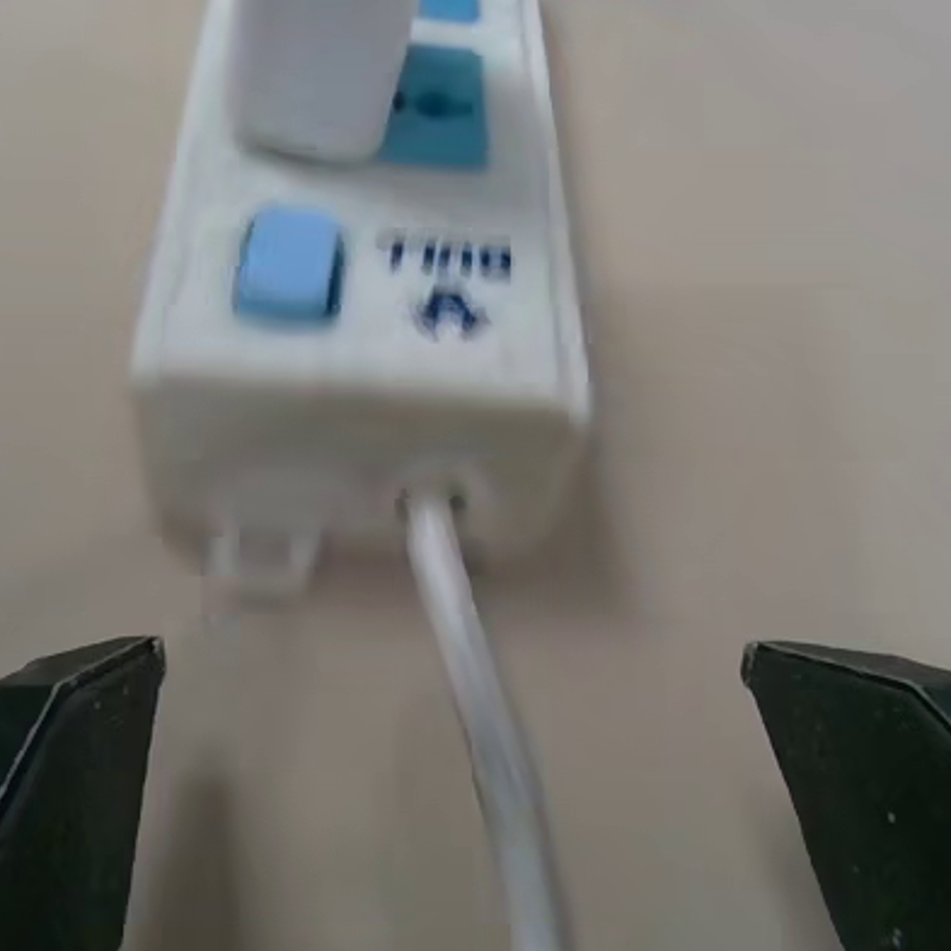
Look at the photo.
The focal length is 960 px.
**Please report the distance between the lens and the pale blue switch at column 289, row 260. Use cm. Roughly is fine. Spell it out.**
Twelve centimetres.

